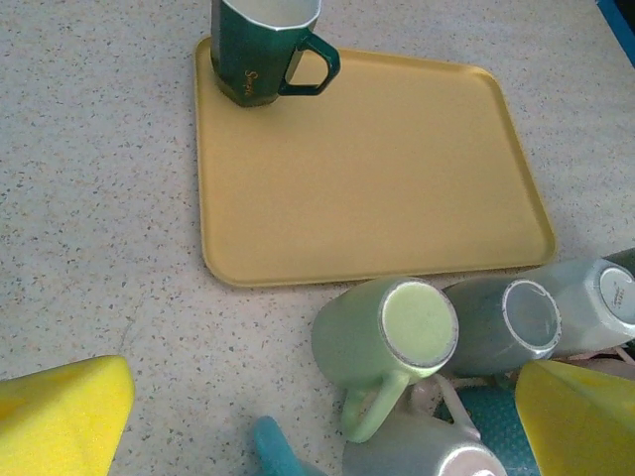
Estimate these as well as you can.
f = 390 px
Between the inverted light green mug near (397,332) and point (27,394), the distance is 19.7cm.
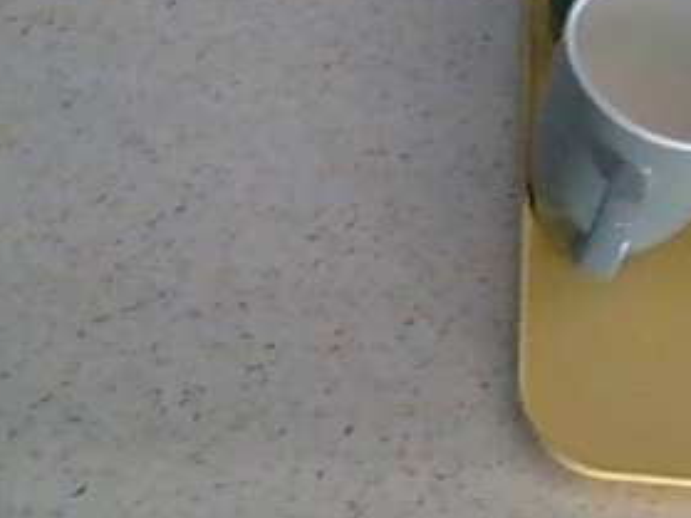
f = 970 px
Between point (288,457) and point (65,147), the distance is 15.8cm.
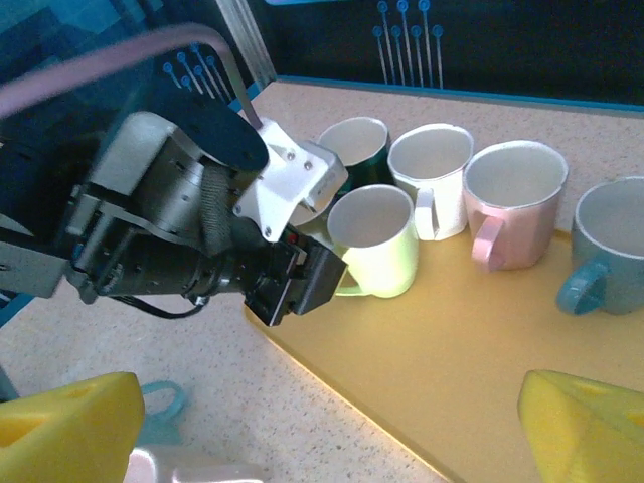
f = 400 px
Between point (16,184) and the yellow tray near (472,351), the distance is 35.9cm.
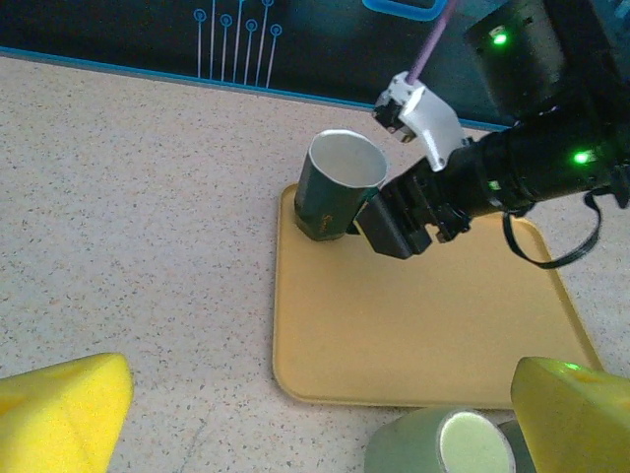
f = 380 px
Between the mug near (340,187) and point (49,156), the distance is 34.2cm.
